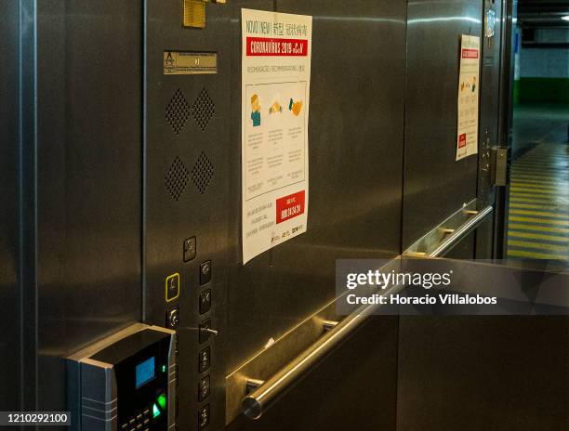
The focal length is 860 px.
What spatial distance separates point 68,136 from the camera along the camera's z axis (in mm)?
1125

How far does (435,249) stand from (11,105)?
1.91 meters

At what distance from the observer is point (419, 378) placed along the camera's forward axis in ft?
8.71

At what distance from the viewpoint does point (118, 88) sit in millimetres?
1223

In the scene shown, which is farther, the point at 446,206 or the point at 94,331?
the point at 446,206

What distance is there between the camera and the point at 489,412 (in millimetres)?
2576

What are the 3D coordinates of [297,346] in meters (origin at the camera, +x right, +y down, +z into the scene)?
(0.03, 0.30, 1.95)

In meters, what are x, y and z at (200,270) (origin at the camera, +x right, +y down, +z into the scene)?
(-0.15, 0.10, 1.49)

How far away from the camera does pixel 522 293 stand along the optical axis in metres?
2.47

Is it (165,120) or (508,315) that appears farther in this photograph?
(508,315)

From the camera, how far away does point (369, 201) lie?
89.4 inches

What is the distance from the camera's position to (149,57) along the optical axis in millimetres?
1276

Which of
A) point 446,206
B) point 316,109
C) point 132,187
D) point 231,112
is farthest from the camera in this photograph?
point 446,206

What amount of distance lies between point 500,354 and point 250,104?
1.31 metres

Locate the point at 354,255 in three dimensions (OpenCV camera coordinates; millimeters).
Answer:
(179, 103, 2209)

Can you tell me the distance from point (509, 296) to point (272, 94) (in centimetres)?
115

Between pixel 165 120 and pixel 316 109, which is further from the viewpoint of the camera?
pixel 316 109

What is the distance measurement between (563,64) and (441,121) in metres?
30.0

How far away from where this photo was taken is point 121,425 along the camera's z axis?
120 cm

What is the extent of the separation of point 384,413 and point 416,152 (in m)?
0.79

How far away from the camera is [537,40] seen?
30203 millimetres

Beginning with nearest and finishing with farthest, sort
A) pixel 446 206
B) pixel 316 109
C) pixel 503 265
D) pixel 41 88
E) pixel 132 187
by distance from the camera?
1. pixel 41 88
2. pixel 132 187
3. pixel 316 109
4. pixel 503 265
5. pixel 446 206

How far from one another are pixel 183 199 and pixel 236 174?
20 centimetres
